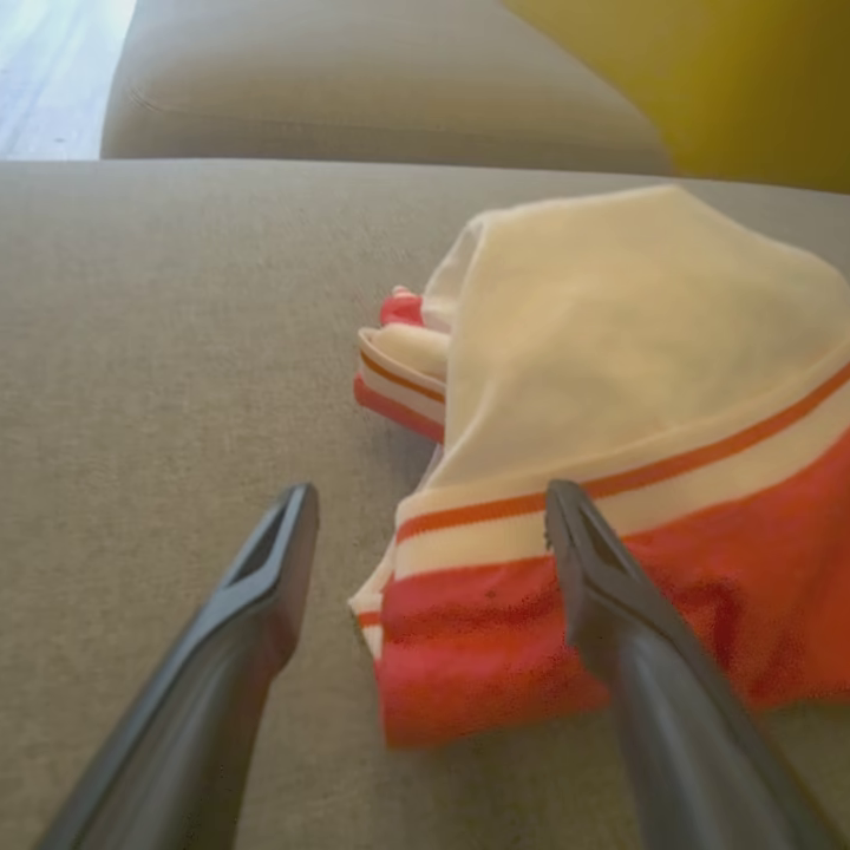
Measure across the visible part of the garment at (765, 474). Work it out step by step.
Physical span: about 9.8 cm
Endpoints: (752, 231), (778, 704)
Apparent span = sqrt((778 - 752)^2 + (704 - 231)^2) = 474 px
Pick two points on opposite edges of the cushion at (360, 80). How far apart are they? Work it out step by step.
Physical span: about 51.9 cm
Endpoints: (117, 73), (610, 88)
Apparent span = sqrt((610 - 117)^2 + (88 - 73)^2) = 493 px
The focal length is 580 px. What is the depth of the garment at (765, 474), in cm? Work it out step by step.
Distance from the camera = focal length * physical span / apparent span = 580 * 9.8 / 474 = 12.0 cm
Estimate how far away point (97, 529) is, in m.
0.14
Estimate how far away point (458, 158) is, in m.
0.52
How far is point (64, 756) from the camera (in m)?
0.11
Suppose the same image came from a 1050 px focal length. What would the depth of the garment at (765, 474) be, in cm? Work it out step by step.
Distance from the camera = focal length * physical span / apparent span = 1050 * 9.8 / 474 = 21.7 cm
